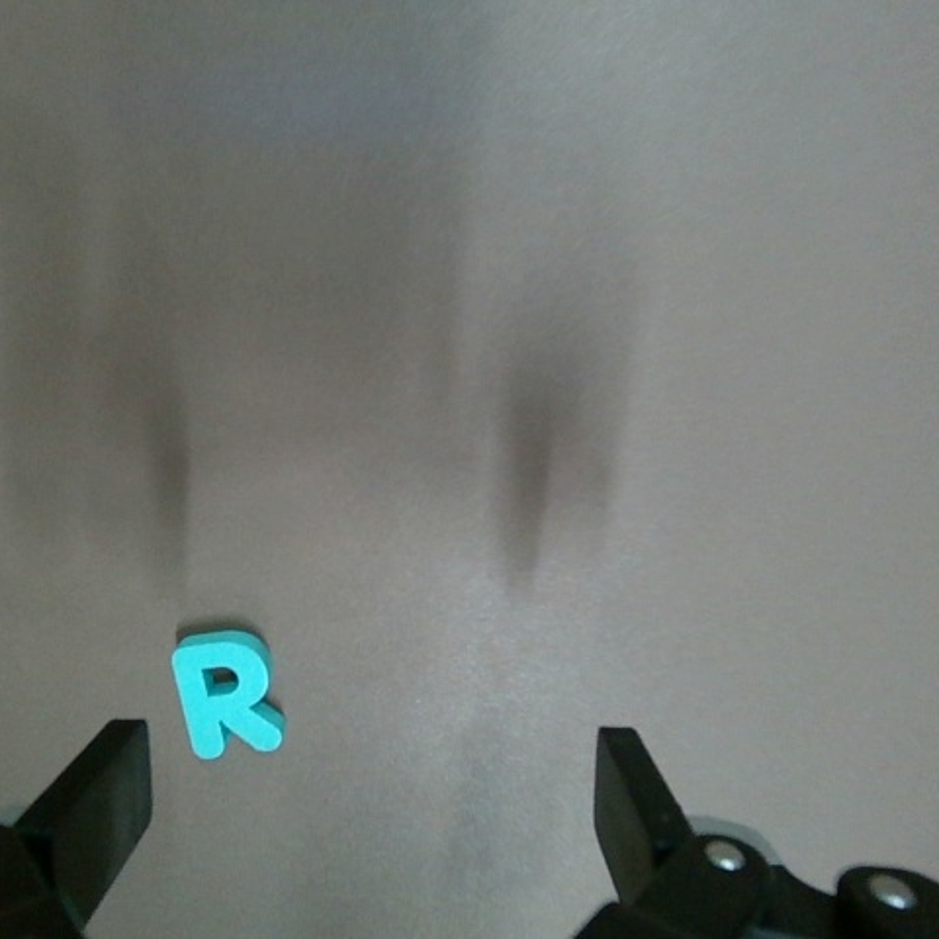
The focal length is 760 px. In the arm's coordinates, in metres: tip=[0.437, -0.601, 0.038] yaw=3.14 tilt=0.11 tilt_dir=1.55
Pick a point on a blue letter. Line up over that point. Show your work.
Blue letter: at (218, 709)
Going straight down, the gripper lands at: (386, 666)
Offset right in the picture ≈ -0.046 m
Offset up in the picture ≈ -0.008 m
Picture right, in the arm's axes = (cos(yaw), sin(yaw)) = (cos(3.14), sin(3.14)) = (-1.000, 0.002)
Picture up, in the arm's axes = (-sin(yaw), cos(yaw)) = (-0.002, -1.000)
Move = offset right × picture right + offset up × picture up = -0.046 × (-1.000, 0.002) + (-0.008) × (-0.002, -1.000) = (0.046, 0.008) m
New position = tip + move = (0.437, -0.601) + (0.046, 0.008) = (0.483, -0.593) m
Distance to move = √(0.046² + 0.008²) = 0.047 m
Lined up already (within 0.02 m)? 0.047 ≥ 0.02, so no
